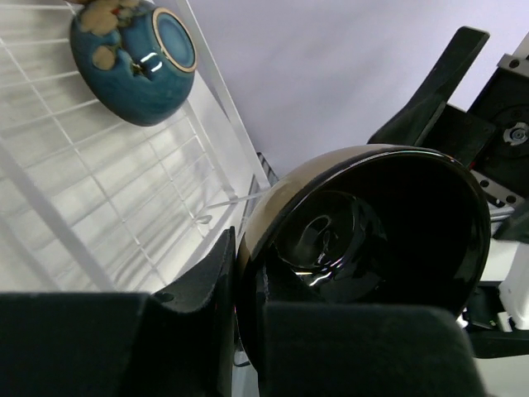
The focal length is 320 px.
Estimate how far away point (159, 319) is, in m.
0.034
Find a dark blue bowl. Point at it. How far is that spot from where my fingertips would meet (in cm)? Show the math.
Where the fingertips would meet: pixel (250, 239), depth ≈ 14.9 cm
Dark blue bowl: pixel (133, 49), depth ≈ 27.3 cm
Ahead = object depth - fingertip depth = 27.3 - 14.9 = 12.4 cm
Right of the fingertips ≈ -10.5 cm
Down from the fingertips ≈ -14.7 cm
Straight-line distance = √(ahead² + right² + down²) = √(12.4² + (-10.5)² + (-14.7)²) = 21.9 cm
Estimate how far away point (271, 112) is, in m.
0.630
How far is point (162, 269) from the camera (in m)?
0.377
